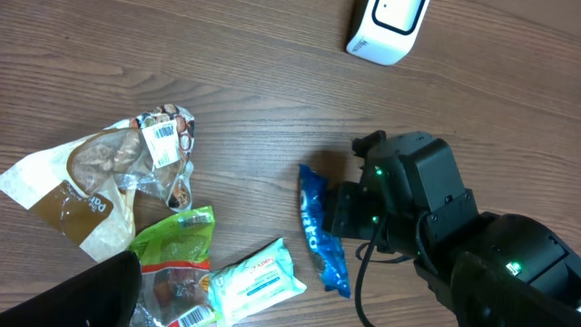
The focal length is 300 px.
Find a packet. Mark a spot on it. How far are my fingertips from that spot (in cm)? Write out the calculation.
Where the fingertips would meet: pixel (288, 268), depth: about 9.5 cm
Packet: pixel (328, 253), depth: about 42.3 cm
Ahead = object depth - fingertip depth = 42.3 - 9.5 = 32.8 cm
Right of the fingertips: about 5.3 cm
Down from the fingertips: about 9.5 cm
Distance = sqrt(ahead^2 + right^2 + down^2) = sqrt(32.8^2 + 5.3^2 + 9.5^2) = 34.6 cm
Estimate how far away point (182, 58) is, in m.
0.411
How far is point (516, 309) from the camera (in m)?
0.066
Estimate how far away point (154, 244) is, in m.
0.367
